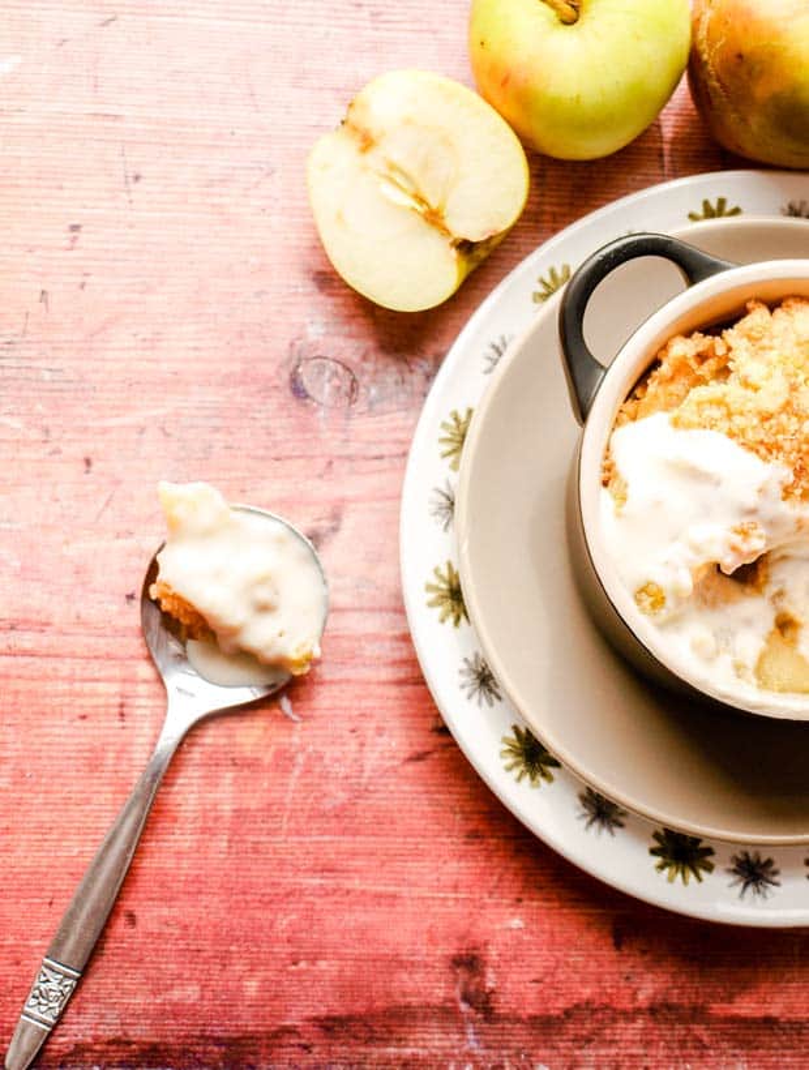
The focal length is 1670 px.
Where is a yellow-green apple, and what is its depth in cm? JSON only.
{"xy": [414, 188], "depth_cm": 44.8}
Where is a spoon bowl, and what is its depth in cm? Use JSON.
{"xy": [178, 654], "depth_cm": 45.9}
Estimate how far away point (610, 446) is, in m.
0.403
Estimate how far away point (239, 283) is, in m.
0.471
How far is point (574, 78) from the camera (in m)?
0.433
